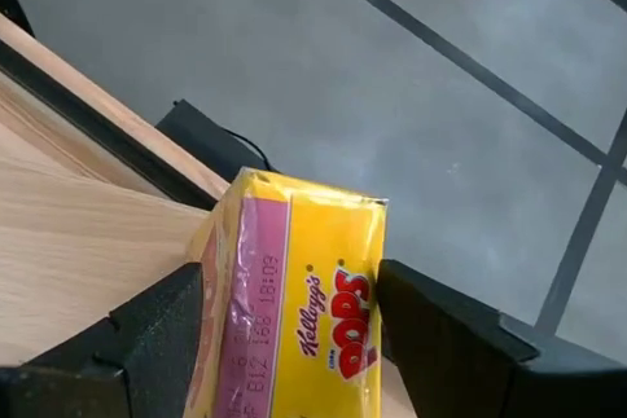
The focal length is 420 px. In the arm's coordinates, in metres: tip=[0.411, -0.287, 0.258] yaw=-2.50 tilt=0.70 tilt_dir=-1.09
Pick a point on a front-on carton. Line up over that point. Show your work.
Front-on carton: at (306, 316)
Where the gripper would land: (296, 278)
Offset right in the picture ≈ 0.001 m
Offset up in the picture ≈ -0.010 m
Picture right, in the arm's axes = (cos(yaw), sin(yaw)) = (cos(-2.50), sin(-2.50)) = (-0.801, -0.598)
Picture up, in the arm's axes = (-sin(yaw), cos(yaw)) = (0.598, -0.801)
Move = offset right · picture right + offset up · picture up = 0.001 · (-0.801, -0.598) + (-0.010) · (0.598, -0.801) = (-0.007, 0.007) m
Goal = tip + move = (0.411, -0.287) + (-0.007, 0.007) = (0.404, -0.280) m
Length of the move = √((-0.007)² + 0.007²) = 0.010 m
Lined up before the move (within 0.02 m)? 0.010 < 0.02, so yes
